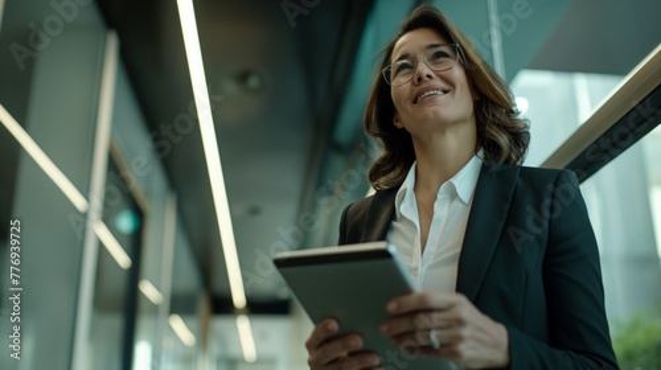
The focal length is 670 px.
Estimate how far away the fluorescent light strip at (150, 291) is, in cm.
524.2
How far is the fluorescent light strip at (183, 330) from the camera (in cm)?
708.8
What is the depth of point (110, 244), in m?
3.930
